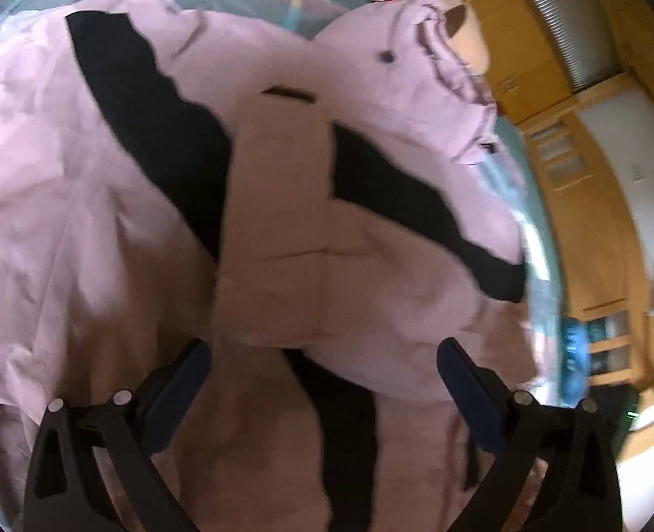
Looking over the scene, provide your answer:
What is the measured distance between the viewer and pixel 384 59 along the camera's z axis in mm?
196

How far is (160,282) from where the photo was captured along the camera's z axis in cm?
9.2

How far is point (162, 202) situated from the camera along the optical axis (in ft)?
0.314

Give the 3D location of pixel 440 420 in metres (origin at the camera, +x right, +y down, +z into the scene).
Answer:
(0.085, 0.116, 0.172)

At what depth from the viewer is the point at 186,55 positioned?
4.36 inches

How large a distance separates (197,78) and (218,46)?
0.128 ft

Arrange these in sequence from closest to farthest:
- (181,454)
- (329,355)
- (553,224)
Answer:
(181,454) → (329,355) → (553,224)

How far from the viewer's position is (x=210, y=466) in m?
0.083

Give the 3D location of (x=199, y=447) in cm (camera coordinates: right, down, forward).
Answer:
(-5.1, 7.4, 8.5)

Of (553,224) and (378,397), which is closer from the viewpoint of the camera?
(378,397)

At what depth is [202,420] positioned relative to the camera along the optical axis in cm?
9.2

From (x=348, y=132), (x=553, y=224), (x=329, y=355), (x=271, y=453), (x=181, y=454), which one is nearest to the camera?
(x=181, y=454)

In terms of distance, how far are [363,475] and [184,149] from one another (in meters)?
0.192

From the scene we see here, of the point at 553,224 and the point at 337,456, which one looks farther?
the point at 553,224

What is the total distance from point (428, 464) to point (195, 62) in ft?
1.005

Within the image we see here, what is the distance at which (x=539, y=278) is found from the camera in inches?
20.68

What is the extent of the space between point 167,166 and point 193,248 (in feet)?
0.123

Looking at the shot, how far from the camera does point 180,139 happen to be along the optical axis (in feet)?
0.340

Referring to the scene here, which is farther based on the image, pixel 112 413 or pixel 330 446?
pixel 330 446

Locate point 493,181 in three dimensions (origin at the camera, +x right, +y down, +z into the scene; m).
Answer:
(0.329, -0.165, 0.455)

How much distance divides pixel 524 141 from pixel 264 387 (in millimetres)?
1617

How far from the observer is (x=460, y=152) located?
0.883ft

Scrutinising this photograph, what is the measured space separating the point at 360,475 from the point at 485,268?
0.671 feet
